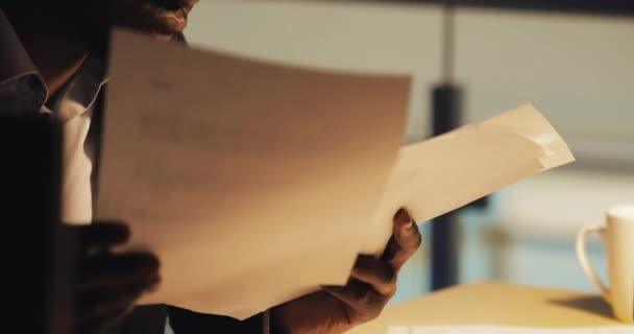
Prompt: how far apart pixel x=369, y=110 and the mug handle at x=585, y=258
A rough figure will do.
Response: 43 cm

Prompt: which is deeper pixel x=313, y=115 or the mug handle
Response: The mug handle

Prompt: Where along the depth axis is pixel x=205, y=235, counting from the camera? A rough figure will do.
Response: 66 cm

Prompt: For this image, determine the depth of pixel x=369, y=110. A rough figure will do.
Response: 63 cm

Prompt: At what distance from the camera does pixel x=334, y=146 appear? A rough figure will do.
Response: 63 cm

Prompt: dist pixel x=334, y=146 to pixel x=205, y=235? A rough figure will do.
Response: 9 cm

